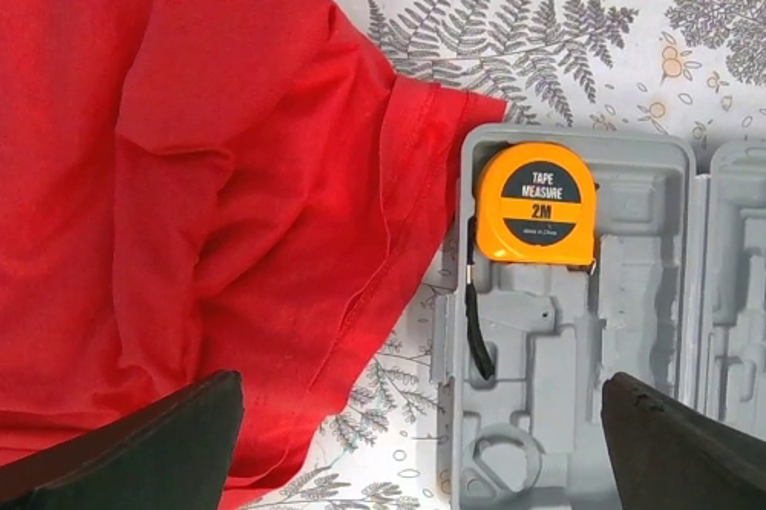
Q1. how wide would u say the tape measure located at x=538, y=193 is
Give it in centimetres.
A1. 5.8

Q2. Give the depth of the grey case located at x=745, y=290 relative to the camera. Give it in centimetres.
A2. 31.4

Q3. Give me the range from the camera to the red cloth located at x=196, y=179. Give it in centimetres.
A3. 25.6

